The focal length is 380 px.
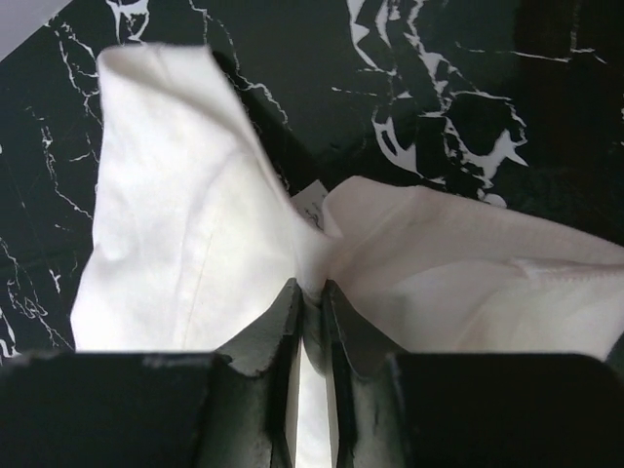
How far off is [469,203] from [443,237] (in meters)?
0.02

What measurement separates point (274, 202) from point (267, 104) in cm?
4.4

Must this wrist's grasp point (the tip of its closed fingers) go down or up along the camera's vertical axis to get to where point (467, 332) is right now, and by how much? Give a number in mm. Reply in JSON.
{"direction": "down", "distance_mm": 19}

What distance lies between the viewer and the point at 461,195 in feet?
0.50

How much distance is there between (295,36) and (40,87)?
159mm

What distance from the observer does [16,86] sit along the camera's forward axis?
8.75 inches

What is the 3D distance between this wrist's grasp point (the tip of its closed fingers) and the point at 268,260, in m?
0.04

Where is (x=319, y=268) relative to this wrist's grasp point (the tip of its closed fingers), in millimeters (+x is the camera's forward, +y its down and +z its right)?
(-1, -8, 3)

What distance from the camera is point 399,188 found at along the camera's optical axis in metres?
0.16

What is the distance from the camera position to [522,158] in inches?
5.58

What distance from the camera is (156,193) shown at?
198mm

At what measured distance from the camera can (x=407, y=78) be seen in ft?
0.49

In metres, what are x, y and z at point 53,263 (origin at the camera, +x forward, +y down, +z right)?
(0.239, 0.016, -0.166)

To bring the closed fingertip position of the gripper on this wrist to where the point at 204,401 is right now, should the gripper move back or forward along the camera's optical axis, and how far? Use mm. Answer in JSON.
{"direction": "back", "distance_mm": 115}

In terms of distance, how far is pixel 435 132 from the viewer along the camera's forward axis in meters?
0.15

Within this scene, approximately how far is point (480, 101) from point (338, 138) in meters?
0.06

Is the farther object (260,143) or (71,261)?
(71,261)

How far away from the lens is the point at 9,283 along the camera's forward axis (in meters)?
0.26

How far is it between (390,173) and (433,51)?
0.160 ft

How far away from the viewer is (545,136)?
138 millimetres

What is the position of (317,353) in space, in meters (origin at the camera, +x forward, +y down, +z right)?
(0.146, 0.044, 0.001)

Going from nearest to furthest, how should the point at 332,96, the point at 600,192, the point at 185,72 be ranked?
the point at 600,192 → the point at 332,96 → the point at 185,72

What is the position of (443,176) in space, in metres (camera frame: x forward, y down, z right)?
(0.152, -0.024, 0.051)

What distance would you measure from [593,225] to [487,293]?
4.4cm

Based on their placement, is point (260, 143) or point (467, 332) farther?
point (260, 143)

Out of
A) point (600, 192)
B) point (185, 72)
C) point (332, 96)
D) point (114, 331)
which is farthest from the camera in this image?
point (114, 331)

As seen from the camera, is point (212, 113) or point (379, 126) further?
point (212, 113)
